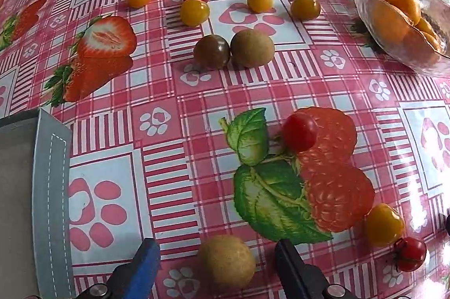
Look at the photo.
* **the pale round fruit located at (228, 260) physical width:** 22 mm.
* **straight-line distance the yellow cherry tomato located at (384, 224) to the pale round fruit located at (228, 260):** 84 mm.
